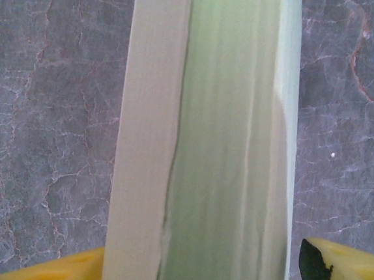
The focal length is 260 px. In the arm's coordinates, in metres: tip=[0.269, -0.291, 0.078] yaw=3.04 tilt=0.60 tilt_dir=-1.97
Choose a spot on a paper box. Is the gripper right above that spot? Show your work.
Paper box: at (221, 163)
Where the gripper would land: (208, 251)
Error right in the picture: about -0.003 m
Error up in the picture: about 0.030 m
Picture right, in the arm's axes = (cos(yaw), sin(yaw)) = (cos(3.04), sin(3.04)) = (-0.995, 0.101)
Picture up, in the arm's axes = (-sin(yaw), cos(yaw)) = (-0.101, -0.995)
Move = error right * picture right + error up * picture up = -0.003 * (-0.995, 0.101) + 0.030 * (-0.101, -0.995) = (0.000, -0.030) m
New position = tip + move = (0.269, -0.291) + (0.000, -0.030) = (0.269, -0.321) m
Distance to move = sqrt(0.000^2 + (-0.030)^2) = 0.030 m
Lined up (within 0.02 m)? 0.030 >= 0.02, so no
